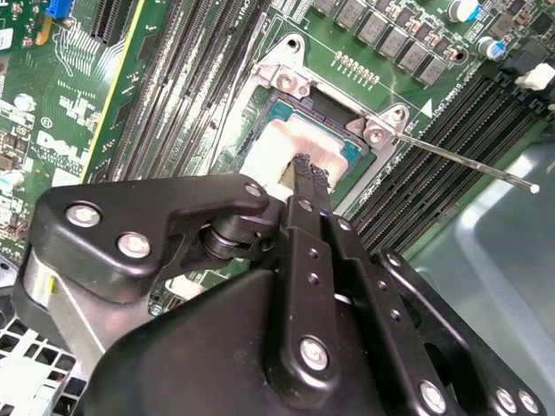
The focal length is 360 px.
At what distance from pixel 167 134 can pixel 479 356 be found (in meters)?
0.145

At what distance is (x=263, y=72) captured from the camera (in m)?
0.149

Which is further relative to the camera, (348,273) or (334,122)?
(334,122)

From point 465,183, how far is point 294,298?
0.138 m

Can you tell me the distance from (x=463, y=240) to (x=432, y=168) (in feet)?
0.141

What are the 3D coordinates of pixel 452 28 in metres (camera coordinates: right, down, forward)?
(0.070, -0.071, 0.140)

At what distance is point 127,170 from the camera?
6.79 inches

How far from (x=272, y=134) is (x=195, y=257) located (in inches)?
2.86

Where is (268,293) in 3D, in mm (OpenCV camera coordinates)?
(-2, 19, 81)

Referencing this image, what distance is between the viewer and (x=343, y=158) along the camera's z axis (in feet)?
0.534

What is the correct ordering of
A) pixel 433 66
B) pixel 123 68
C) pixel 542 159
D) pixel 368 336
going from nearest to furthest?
1. pixel 368 336
2. pixel 123 68
3. pixel 433 66
4. pixel 542 159

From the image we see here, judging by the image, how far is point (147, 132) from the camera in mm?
162

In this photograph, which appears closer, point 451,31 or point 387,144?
point 451,31

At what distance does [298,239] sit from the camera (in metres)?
0.095

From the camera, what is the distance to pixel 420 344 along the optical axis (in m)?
0.079

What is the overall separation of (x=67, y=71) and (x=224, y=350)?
5.84 inches

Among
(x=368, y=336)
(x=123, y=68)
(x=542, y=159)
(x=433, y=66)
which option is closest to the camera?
(x=368, y=336)

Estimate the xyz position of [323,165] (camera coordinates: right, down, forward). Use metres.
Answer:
(0.021, -0.020, 0.165)

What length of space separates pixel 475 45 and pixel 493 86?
0.020 metres

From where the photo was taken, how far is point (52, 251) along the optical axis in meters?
0.065

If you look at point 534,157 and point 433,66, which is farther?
point 534,157

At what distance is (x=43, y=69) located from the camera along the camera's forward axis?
15.1 cm

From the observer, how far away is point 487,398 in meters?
0.079
